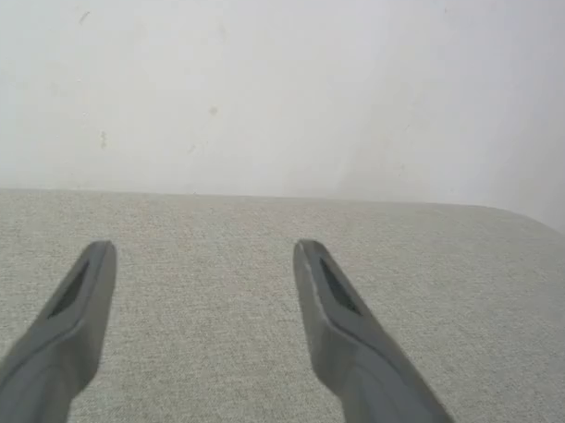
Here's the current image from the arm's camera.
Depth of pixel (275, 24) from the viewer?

I'd say 50.9 centimeters.

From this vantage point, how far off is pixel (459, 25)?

Looks like 61.0 centimeters.

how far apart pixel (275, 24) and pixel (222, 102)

Close to 10.8 centimeters.

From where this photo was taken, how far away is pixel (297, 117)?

It's 59.2 centimeters away.

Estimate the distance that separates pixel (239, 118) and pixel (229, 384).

~39.0 centimeters

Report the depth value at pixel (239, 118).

Looks like 55.9 centimeters.

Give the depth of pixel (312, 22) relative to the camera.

52.6 centimeters.

